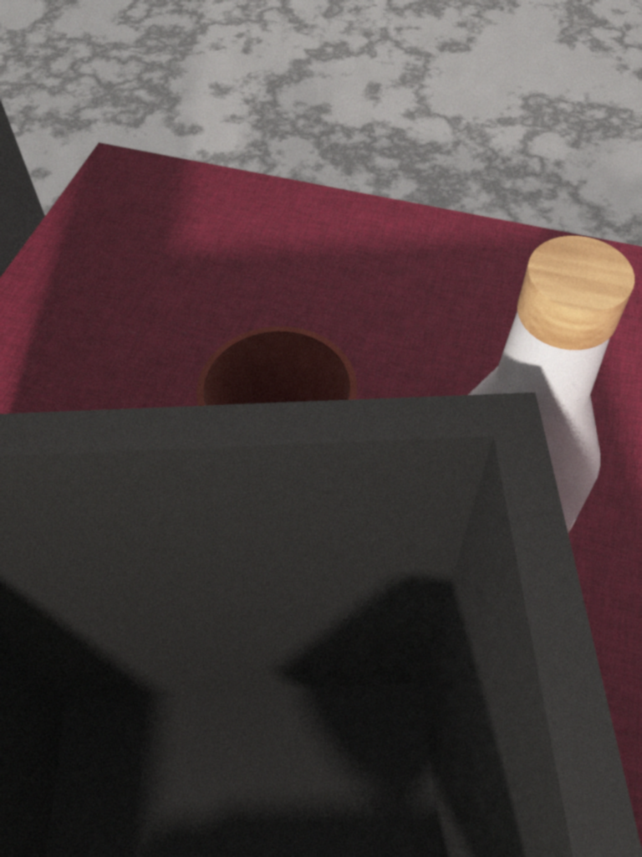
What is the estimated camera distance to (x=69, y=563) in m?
0.270

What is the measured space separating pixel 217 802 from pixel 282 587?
5.39 inches

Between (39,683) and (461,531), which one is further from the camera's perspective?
(39,683)

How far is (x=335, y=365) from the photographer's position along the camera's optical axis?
374mm

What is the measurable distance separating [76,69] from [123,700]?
1.926 m

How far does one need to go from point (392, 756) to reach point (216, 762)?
8.2 cm

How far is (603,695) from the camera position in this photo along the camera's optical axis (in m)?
0.177

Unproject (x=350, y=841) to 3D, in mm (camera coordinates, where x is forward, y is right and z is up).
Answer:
(357, 13, -181)

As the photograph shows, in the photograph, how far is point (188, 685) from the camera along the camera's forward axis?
385 millimetres

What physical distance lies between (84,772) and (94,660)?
6.4 centimetres

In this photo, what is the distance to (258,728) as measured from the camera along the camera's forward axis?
1.261 feet

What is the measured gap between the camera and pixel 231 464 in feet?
0.729

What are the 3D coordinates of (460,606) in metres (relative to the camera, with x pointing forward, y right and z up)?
(0.278, 0.048, -0.061)

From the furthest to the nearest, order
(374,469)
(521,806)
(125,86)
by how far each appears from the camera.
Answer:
(125,86), (374,469), (521,806)

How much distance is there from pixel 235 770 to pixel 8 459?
0.222 meters

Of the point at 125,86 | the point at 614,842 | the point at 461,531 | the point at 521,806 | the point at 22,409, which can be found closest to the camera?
the point at 614,842

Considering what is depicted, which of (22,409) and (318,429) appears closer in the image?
(318,429)

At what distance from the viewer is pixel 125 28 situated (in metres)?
2.060

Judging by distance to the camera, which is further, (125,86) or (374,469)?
(125,86)

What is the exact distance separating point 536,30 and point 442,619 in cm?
207.1

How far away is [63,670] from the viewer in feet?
1.181

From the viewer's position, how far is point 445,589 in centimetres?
30.1

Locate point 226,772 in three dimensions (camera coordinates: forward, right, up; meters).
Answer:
(0.373, -0.043, -0.158)
